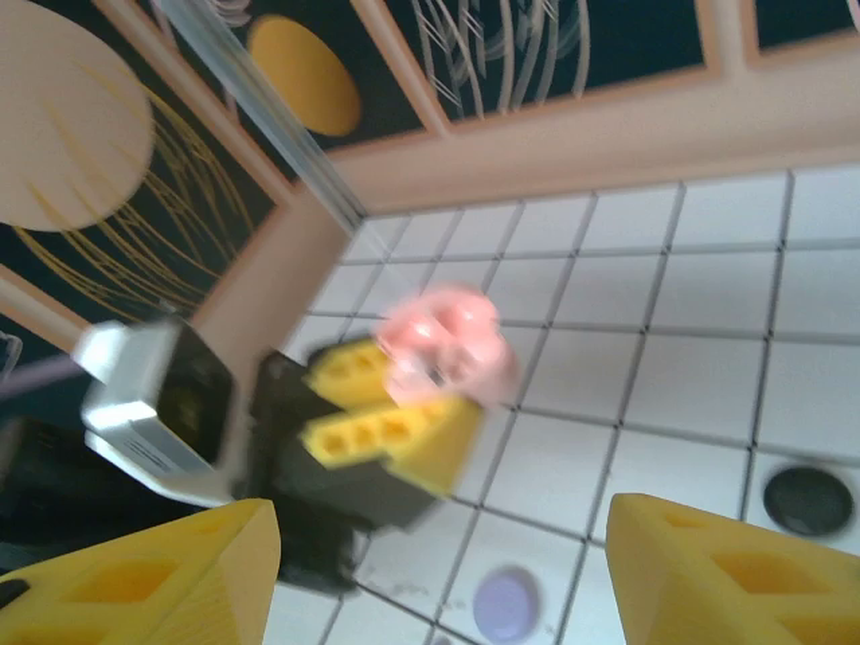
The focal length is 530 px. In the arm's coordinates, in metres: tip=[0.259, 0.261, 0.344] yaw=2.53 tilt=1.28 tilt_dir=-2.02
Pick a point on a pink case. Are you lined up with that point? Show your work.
Pink case: pixel (446, 343)
Going straight down, the gripper lands: below the image
Offset right in the image ~ -0.022 m
Offset up in the image ~ 0.094 m
Image right, in the arm's axes = (cos(yaw), sin(yaw)) = (cos(2.53), sin(2.53)) = (-0.819, 0.574)
Image up, in the arm's axes = (-sin(yaw), cos(yaw)) = (-0.574, -0.819)
Move = offset right * image right + offset up * image up = -0.022 * (-0.819, 0.574) + 0.094 * (-0.574, -0.819) = (-0.036, -0.090) m
Goal = tip + move = (0.259, 0.261) + (-0.036, -0.090) = (0.223, 0.171) m
Length of the move = sqrt((-0.036)**2 + (-0.090)**2) = 0.097 m
Lined up (within 0.02 m)? 0.097 >= 0.02, so no
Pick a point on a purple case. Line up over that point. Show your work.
Purple case: pixel (507, 602)
Going straight down, the gripper lands: below the image
Offset right in the image ~ -0.120 m
Offset up in the image ~ 0.092 m
Image right, in the arm's axes = (cos(yaw), sin(yaw)) = (cos(2.53), sin(2.53)) = (-0.819, 0.574)
Image up, in the arm's axes = (-sin(yaw), cos(yaw)) = (-0.574, -0.819)
Move = offset right * image right + offset up * image up = -0.120 * (-0.819, 0.574) + 0.092 * (-0.574, -0.819) = (0.045, -0.144) m
Goal = tip + move = (0.259, 0.261) + (0.045, -0.144) = (0.304, 0.117) m
Length of the move = sqrt(0.045**2 + (-0.144)**2) = 0.151 m
Lined up before the move (within 0.02 m)? 0.151 >= 0.02, so no
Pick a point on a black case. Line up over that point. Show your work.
Black case: pixel (806, 499)
Going straight down, the gripper lands: below the image
Offset right in the image ~ 0.096 m
Offset up in the image ~ 0.117 m
Image right, in the arm's axes = (cos(yaw), sin(yaw)) = (cos(2.53), sin(2.53)) = (-0.819, 0.574)
Image up, in the arm's axes = (-sin(yaw), cos(yaw)) = (-0.574, -0.819)
Move = offset right * image right + offset up * image up = 0.096 * (-0.819, 0.574) + 0.117 * (-0.574, -0.819) = (-0.146, -0.041) m
Goal = tip + move = (0.259, 0.261) + (-0.146, -0.041) = (0.113, 0.220) m
Length of the move = sqrt((-0.146)**2 + (-0.041)**2) = 0.152 m
Lined up before the move (within 0.02 m)? 0.152 >= 0.02, so no
